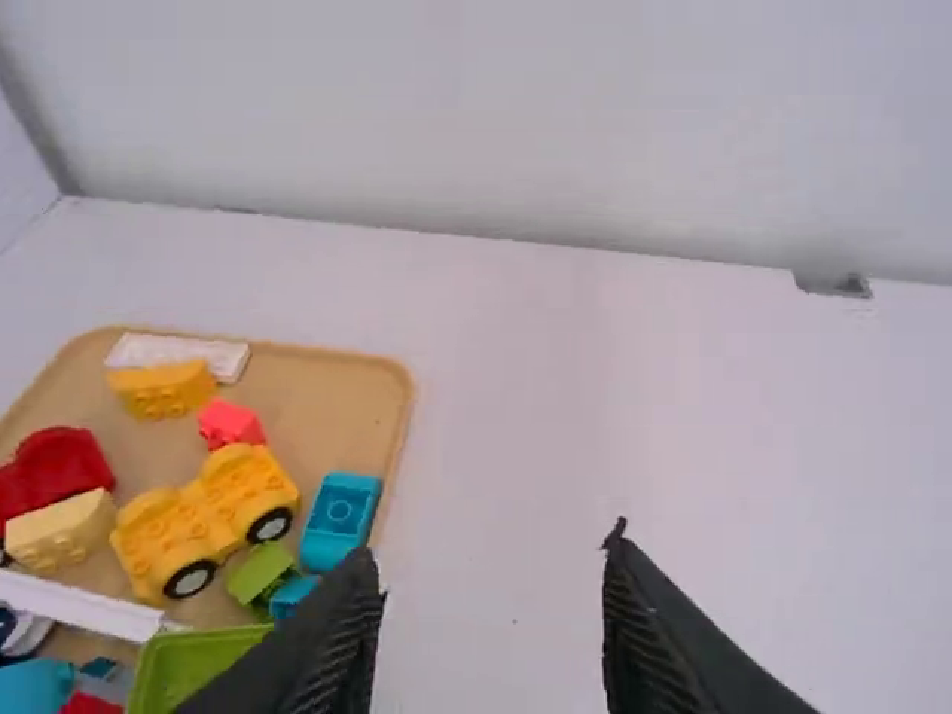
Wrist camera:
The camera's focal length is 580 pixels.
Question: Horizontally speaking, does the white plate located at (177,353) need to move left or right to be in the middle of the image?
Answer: Right

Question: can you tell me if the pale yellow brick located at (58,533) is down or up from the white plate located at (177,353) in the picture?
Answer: Down

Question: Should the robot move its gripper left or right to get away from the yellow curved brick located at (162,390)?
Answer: Right

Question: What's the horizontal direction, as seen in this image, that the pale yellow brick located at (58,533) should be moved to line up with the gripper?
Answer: Right

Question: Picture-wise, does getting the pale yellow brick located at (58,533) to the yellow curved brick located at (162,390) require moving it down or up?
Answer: Up

